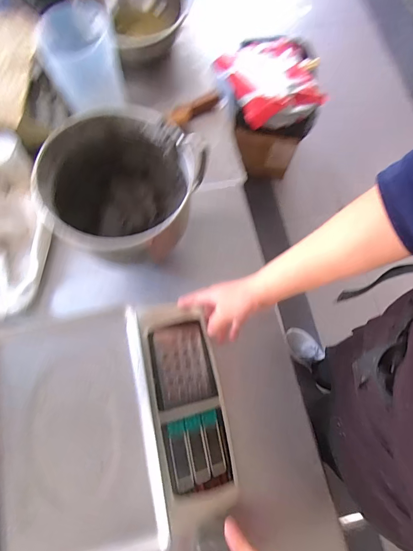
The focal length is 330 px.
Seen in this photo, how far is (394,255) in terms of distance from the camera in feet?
1.302

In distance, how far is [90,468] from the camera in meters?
0.473

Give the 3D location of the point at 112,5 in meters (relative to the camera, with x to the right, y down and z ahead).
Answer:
(-0.234, -0.672, 0.822)

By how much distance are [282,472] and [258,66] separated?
1.425 metres

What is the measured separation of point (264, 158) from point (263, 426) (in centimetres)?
123.7

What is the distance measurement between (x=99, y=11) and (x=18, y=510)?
0.859 metres

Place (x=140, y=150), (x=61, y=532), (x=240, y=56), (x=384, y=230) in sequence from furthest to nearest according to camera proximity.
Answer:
(x=240, y=56)
(x=140, y=150)
(x=61, y=532)
(x=384, y=230)

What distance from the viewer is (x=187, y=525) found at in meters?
0.488

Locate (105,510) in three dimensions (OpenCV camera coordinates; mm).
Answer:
(-137, 318, 448)

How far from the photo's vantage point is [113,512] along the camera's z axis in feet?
1.467

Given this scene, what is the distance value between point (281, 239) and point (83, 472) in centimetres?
130.4

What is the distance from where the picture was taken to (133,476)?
0.471 m

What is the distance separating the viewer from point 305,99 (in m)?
1.235

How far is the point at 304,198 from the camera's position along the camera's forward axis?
1.608 metres

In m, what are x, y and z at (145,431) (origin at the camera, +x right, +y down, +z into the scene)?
(-0.089, 0.227, 0.480)

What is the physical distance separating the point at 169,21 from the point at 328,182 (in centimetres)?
97.5

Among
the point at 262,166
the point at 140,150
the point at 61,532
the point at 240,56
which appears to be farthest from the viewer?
the point at 262,166

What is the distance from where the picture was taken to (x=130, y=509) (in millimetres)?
450

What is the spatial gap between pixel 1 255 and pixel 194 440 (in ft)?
1.635

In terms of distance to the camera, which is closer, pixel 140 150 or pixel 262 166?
pixel 140 150

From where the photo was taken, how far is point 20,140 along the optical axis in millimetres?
688

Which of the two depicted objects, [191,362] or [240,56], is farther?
[240,56]

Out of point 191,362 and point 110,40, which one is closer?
point 191,362
